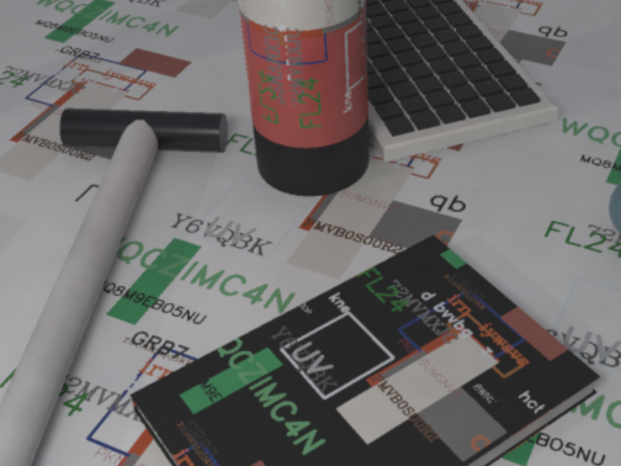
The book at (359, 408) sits 19.8 inches from the camera.
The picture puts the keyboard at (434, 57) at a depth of 28.8 inches.
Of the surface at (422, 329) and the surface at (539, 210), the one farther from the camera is the surface at (539, 210).
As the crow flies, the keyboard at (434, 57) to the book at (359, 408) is 12.8 inches.
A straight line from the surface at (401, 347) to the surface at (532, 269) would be 4.3 inches long.
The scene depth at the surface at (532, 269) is 23.1 inches.
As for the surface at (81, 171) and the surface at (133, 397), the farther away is the surface at (81, 171).
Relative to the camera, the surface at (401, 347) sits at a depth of 20.9 inches.
